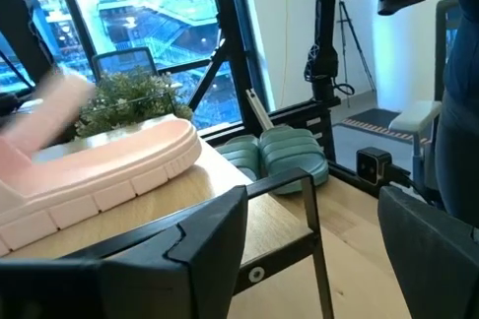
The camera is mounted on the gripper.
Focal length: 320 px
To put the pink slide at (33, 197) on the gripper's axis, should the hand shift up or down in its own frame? down
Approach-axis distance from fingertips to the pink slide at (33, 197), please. 0.07 metres
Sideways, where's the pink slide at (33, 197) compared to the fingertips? left 0.16 metres
